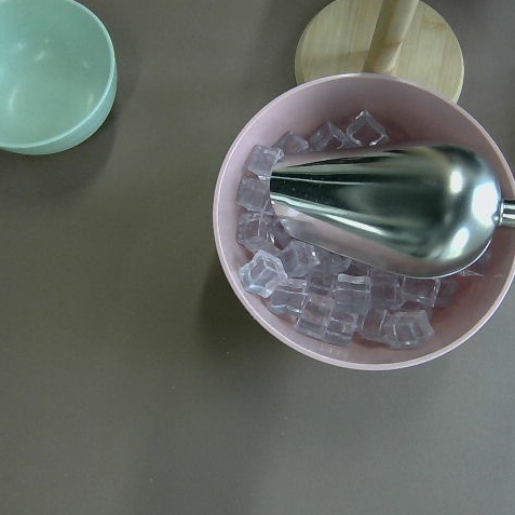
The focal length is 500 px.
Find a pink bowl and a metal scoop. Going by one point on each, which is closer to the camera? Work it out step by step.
Pink bowl: pixel (419, 116), depth ≈ 35.9 cm
Metal scoop: pixel (416, 212), depth ≈ 30.2 cm
Depths: 30.2 < 35.9
Closer to the camera: metal scoop
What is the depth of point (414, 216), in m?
0.303
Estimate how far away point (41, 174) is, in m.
0.423
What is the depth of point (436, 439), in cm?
38.1
